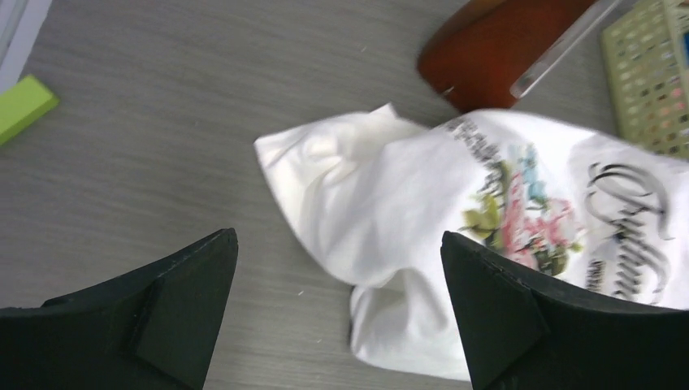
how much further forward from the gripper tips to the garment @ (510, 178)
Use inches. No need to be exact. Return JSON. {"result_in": 4}
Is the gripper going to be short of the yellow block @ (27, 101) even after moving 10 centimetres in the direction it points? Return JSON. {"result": true}
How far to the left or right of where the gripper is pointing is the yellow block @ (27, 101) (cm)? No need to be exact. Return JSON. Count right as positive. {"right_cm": -25}
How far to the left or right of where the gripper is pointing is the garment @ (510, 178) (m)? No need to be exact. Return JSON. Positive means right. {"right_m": 0.14}
